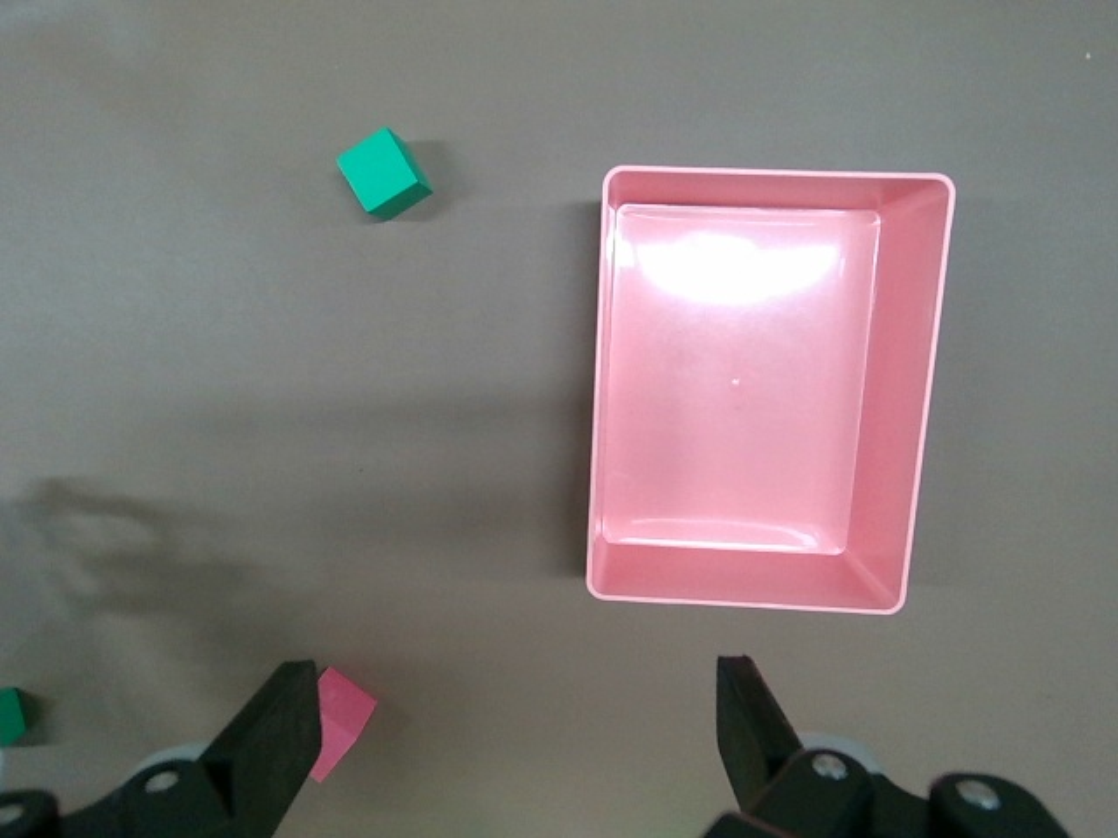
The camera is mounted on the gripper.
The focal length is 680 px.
Give me the width of the green cube @ (386, 178), please. Give it in mm. A rough figure will do. Say it as you would aloud. -> Fifty-three millimetres
the depth at the green cube @ (386, 178), in mm? A rough figure will do. Say it as you would aloud. -> Five hundred twenty-eight millimetres
Give the depth of the pink bin relative to the camera. Give it in mm. A rough figure will do. Say it as you would aloud. -> Five hundred seventy-four millimetres
